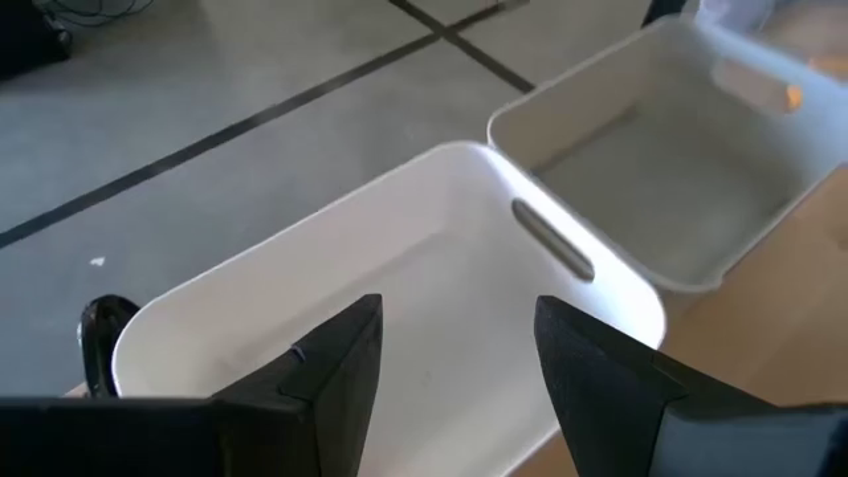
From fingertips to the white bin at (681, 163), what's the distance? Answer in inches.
about 11.2 inches
